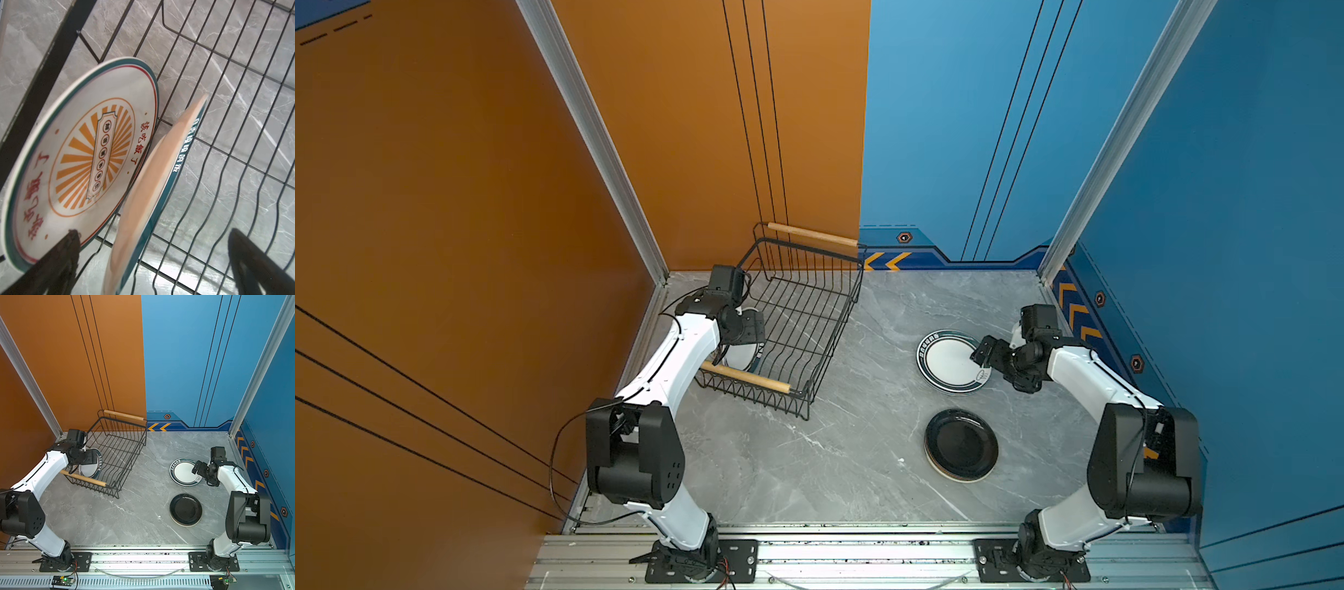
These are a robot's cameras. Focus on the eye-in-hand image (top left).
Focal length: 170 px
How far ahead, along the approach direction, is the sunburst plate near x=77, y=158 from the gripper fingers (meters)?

Approximately 0.048 m

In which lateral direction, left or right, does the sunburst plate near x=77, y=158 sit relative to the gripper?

Left

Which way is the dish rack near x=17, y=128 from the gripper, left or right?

Left

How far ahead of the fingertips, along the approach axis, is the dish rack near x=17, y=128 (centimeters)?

Approximately 3.1 cm

